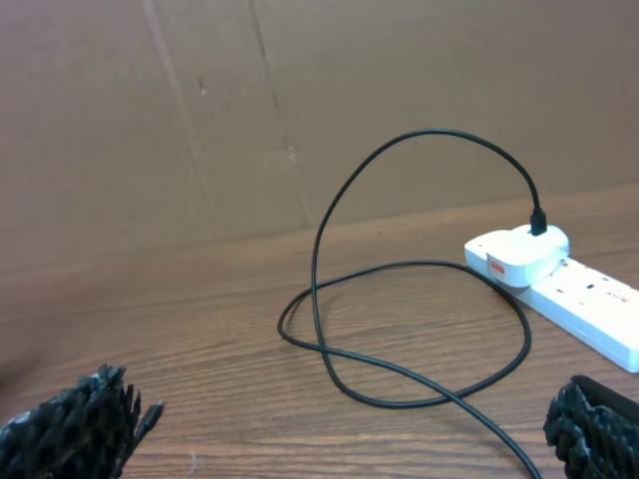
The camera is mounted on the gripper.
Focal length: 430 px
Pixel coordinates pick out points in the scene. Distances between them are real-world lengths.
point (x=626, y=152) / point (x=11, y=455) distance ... 0.660 m
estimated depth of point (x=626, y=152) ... 0.530 m
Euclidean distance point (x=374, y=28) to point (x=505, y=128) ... 0.210 m
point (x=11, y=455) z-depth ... 0.065 m
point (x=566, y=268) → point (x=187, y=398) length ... 0.353 m
